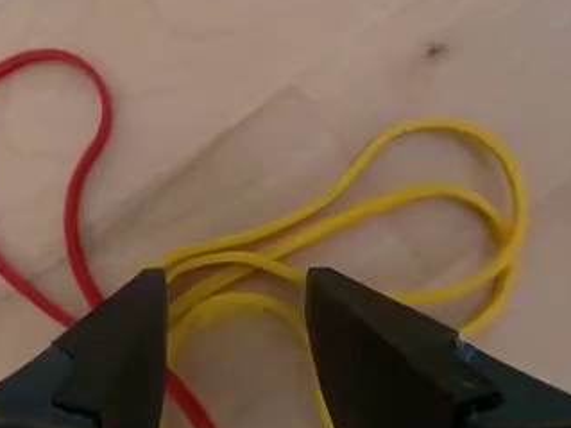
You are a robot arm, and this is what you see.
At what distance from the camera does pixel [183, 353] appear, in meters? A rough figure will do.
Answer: approximately 0.11 m
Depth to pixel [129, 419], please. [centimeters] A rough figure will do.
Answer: approximately 7 cm
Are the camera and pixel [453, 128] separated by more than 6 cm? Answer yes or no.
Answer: yes
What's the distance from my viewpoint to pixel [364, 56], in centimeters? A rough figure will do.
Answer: approximately 12 cm
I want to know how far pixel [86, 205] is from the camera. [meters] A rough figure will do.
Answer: approximately 0.11 m
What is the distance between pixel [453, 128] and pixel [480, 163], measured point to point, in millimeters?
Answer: approximately 9 mm
